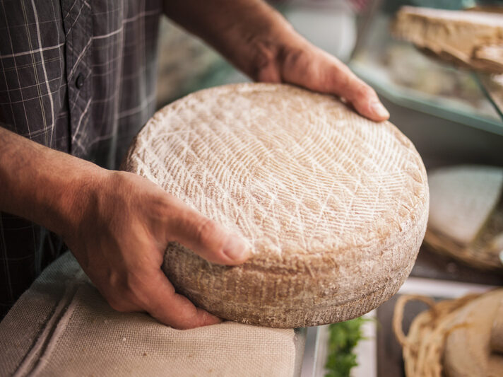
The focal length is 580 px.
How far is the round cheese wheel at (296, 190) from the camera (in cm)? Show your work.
Edge pixels: (128, 169), (425, 169)
Physical size: about 23.0 cm
Size in the image = 425 - 128 = 297 px
Depth = focal length * physical size / size in the image = 580 * 23.0 / 297 = 44.9 cm
